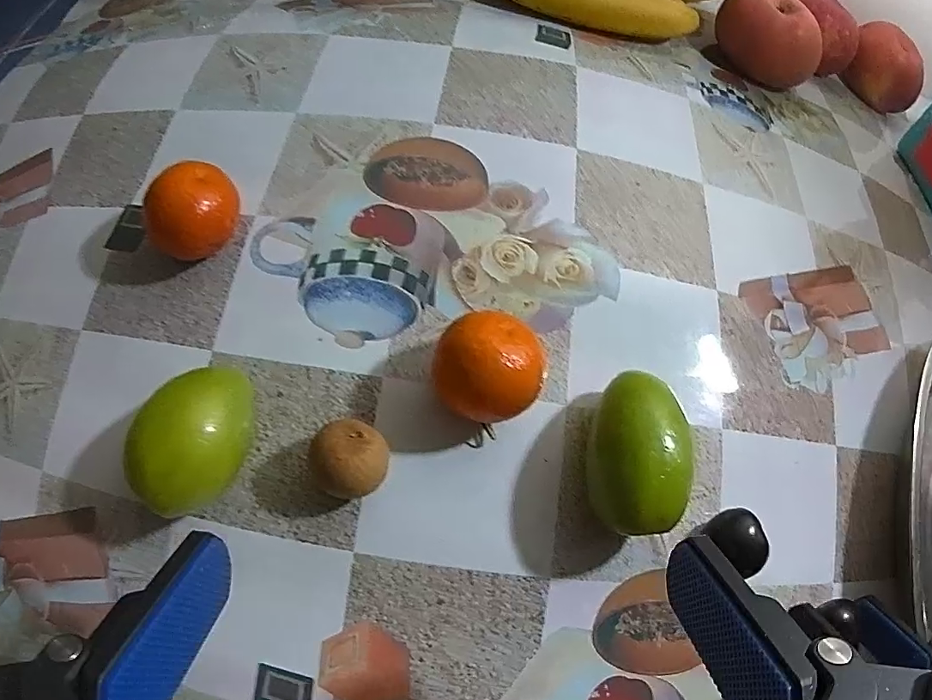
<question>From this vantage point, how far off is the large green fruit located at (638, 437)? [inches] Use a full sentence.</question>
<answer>From the viewpoint of this photo, the large green fruit located at (638, 437) is 6 in away.</answer>
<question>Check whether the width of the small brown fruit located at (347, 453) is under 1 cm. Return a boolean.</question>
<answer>False</answer>
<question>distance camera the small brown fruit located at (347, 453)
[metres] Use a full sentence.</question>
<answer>The estimated depth of the small brown fruit located at (347, 453) from the camera is 0.15 m.</answer>
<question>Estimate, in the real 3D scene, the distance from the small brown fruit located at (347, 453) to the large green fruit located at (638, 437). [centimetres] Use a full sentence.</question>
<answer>The distance separating the small brown fruit located at (347, 453) and the large green fruit located at (638, 437) is roughly 9 cm.</answer>
